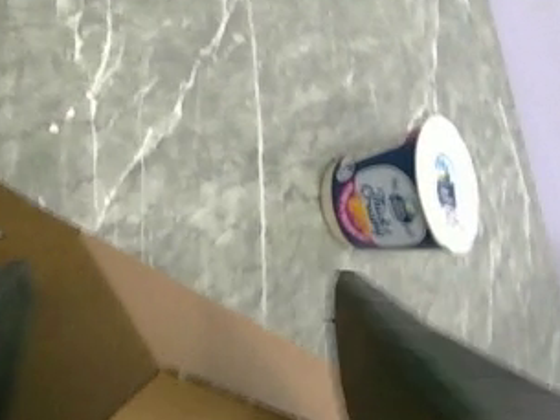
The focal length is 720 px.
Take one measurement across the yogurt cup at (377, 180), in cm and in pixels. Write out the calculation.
Actual span: about 8.7 cm
Edges: (323, 178), (478, 186)
Apparent span = sqrt((478 - 323)^2 + (186 - 178)^2) = 155 px
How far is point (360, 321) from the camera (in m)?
0.121
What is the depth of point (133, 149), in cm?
30.1
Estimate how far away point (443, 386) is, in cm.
8.5
